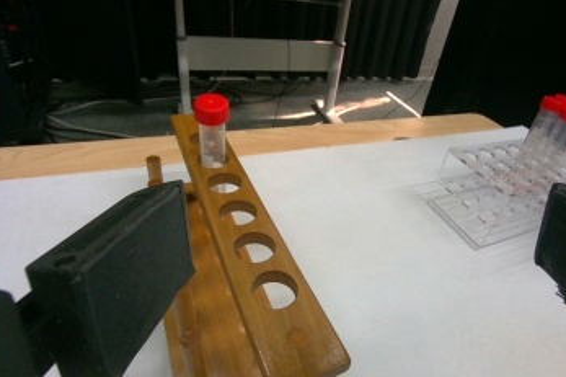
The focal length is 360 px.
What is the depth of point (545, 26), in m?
1.160
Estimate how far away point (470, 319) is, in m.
0.281
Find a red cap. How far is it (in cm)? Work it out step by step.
Position in the image: (211, 106)
Edges: (194, 109), (229, 109)
Span in the image = 229 − 194 = 35 px
Actual span ≈ 2.0 cm
Depth = focal length × actual span / span in the image = 360 × 2.0 / 35 = 20.6 cm
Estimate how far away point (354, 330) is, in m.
0.256
